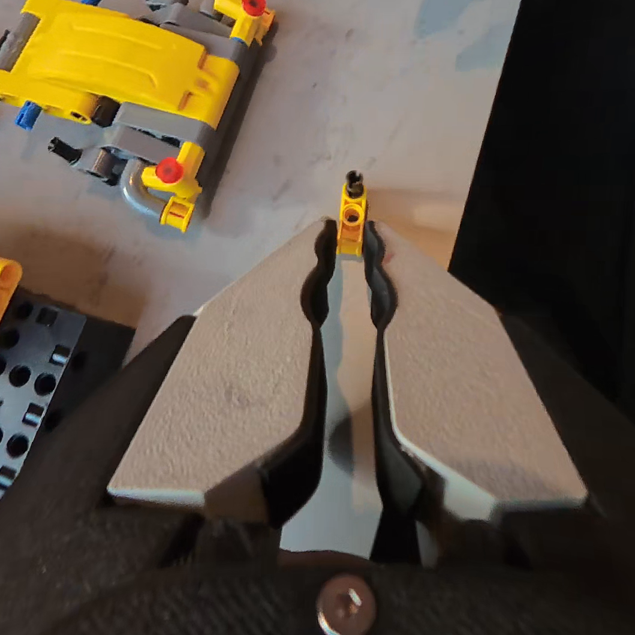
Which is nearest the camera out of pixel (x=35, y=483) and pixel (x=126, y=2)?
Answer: pixel (x=35, y=483)
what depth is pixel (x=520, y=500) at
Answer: 6.5 cm
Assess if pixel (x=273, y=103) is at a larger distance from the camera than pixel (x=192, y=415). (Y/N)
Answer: Y
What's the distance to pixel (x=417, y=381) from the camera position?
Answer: 8.1 cm
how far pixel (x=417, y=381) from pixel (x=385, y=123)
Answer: 10.8 cm
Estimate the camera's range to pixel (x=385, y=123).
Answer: 15.7 cm
